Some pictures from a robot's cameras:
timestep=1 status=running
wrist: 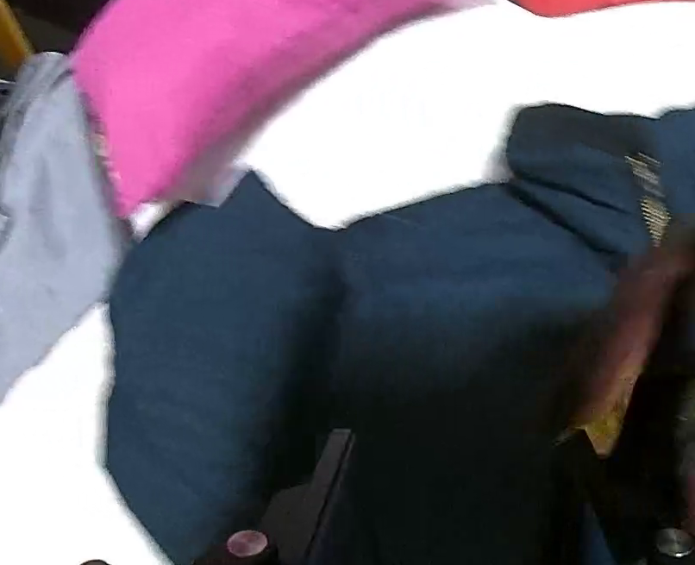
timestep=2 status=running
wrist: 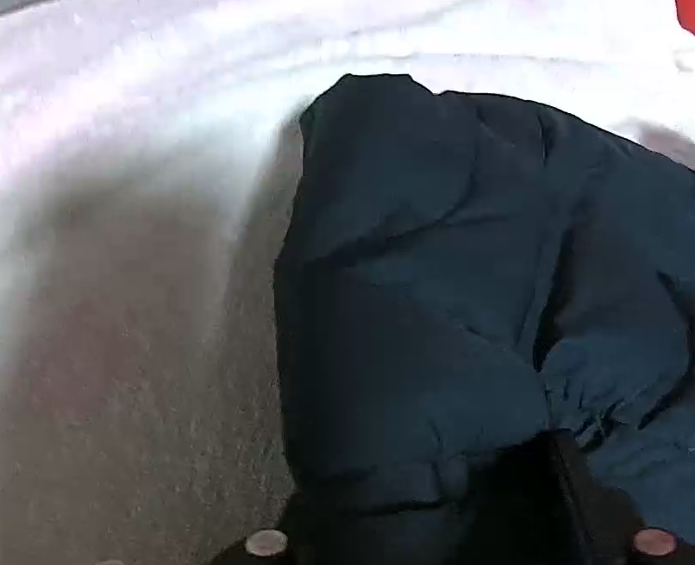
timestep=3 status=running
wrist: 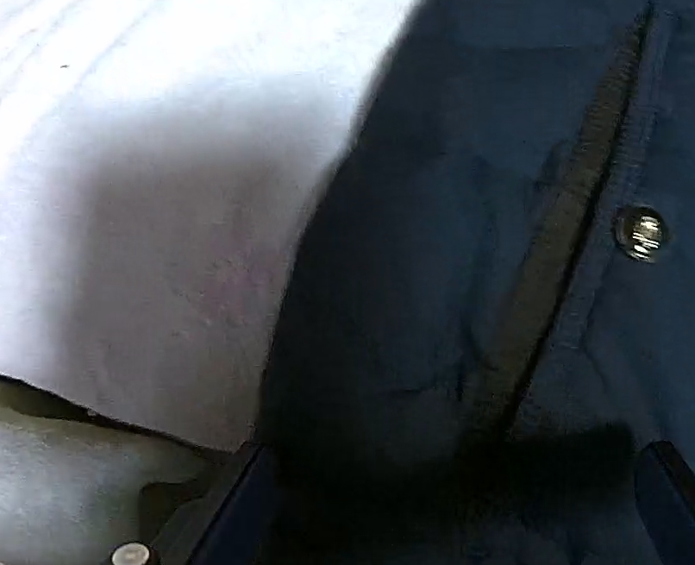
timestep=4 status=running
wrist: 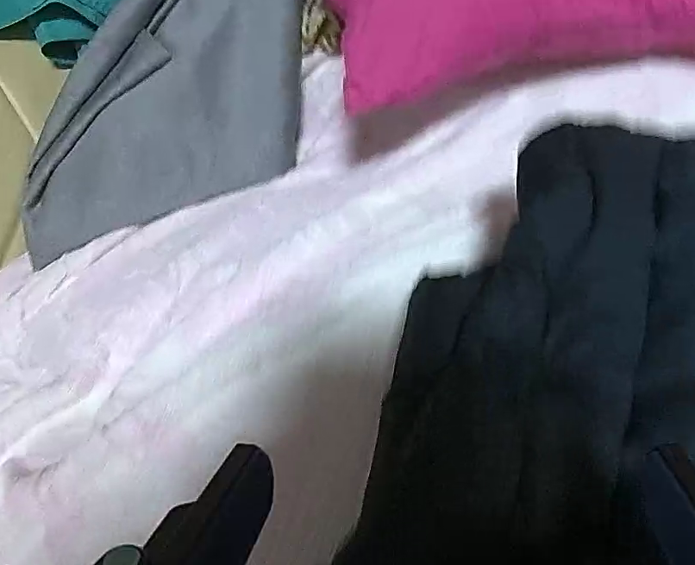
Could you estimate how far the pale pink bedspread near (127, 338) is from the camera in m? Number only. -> 0.318
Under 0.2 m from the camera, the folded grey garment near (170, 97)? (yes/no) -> No.
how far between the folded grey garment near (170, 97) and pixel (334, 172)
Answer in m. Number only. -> 0.169
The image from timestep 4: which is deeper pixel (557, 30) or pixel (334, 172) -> pixel (334, 172)
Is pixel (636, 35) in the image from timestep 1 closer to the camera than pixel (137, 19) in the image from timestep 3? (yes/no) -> No.
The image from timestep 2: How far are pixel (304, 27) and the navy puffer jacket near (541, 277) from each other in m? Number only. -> 0.199
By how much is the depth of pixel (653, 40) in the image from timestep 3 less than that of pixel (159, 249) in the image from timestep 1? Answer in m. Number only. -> 0.133
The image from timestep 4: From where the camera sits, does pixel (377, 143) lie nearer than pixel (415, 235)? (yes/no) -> No.
